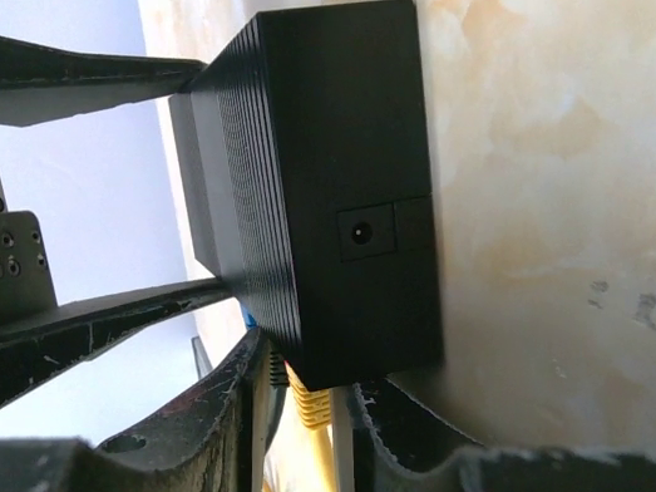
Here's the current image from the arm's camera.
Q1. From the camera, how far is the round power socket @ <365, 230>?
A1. Roughly 9.9 centimeters.

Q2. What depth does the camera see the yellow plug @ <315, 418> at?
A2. It's about 15.4 centimeters away.

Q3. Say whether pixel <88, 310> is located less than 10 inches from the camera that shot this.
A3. Yes.

